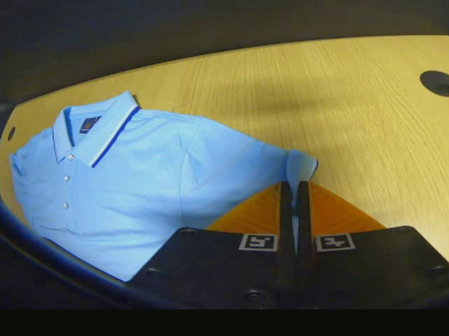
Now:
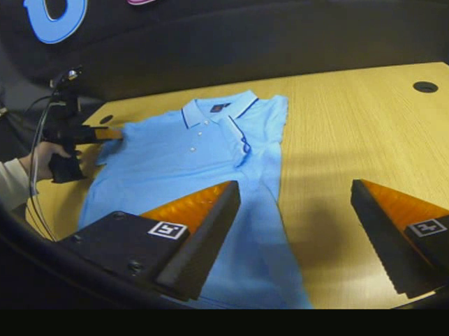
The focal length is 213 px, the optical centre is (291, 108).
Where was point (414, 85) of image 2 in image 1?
[421, 78]
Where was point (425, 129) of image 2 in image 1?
out of view
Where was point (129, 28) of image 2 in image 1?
out of view
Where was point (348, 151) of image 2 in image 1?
hidden
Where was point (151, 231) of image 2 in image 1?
on the gripper
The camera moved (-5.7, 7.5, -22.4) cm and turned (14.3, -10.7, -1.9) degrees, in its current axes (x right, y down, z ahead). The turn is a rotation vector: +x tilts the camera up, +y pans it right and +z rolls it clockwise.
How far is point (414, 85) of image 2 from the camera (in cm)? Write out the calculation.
In image 1: (421, 78)
Lens distortion: too large to triangulate
Estimated depth ≈ 43.6 cm
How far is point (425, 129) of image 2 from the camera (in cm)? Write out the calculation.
In image 1: out of view, so can't triangulate
Estimated depth ≈ 30.9 cm
